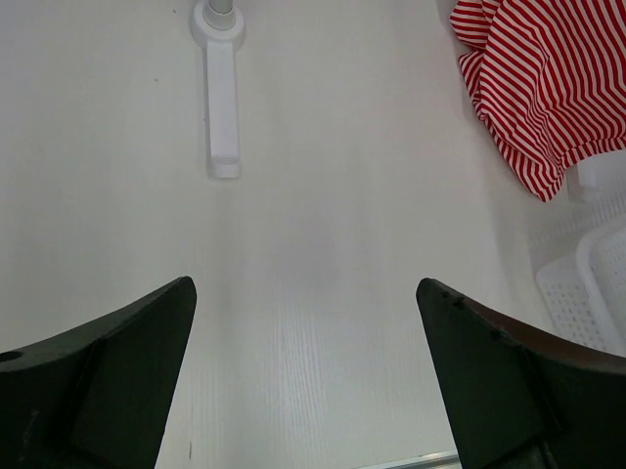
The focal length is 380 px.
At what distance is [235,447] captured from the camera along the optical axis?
1.193ft

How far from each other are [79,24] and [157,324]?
0.437m

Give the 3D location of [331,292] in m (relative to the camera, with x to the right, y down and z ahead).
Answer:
(0.018, 0.060, 0.419)

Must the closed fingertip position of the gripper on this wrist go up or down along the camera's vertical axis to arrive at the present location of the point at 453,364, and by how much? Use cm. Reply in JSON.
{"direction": "down", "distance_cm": 1.9}

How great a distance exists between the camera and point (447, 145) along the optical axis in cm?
49.9

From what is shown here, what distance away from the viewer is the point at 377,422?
40.5 centimetres

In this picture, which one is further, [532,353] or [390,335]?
[390,335]

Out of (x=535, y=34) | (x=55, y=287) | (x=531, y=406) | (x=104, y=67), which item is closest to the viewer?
(x=531, y=406)

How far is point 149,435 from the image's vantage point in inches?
4.17

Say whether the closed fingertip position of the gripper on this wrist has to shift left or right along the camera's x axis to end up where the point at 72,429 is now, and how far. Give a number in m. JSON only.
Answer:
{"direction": "left", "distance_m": 0.045}

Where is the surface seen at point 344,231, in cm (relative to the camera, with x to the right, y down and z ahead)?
(3.5, -0.8, 43.7)

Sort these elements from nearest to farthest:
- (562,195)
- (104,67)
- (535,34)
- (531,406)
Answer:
(531,406)
(104,67)
(535,34)
(562,195)

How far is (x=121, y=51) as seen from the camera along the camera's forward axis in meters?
0.409

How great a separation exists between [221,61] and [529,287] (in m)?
0.468

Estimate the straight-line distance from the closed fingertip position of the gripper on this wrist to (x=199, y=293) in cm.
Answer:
26.2

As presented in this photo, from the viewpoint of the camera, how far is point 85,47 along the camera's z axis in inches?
15.72

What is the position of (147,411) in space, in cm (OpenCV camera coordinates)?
(-4.6, 4.8, 10.5)

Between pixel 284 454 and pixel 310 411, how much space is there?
4.7 centimetres

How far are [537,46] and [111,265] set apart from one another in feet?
1.774

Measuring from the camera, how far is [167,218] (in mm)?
388

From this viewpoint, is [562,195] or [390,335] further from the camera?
[562,195]

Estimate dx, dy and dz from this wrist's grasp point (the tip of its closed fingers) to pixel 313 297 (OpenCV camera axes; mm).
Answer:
(1, 45, 263)

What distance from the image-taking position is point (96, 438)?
0.264ft

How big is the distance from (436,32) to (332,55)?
0.170m

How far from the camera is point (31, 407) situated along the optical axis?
2.44 inches

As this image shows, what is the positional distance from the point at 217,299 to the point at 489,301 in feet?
1.072

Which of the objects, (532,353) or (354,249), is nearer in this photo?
(532,353)
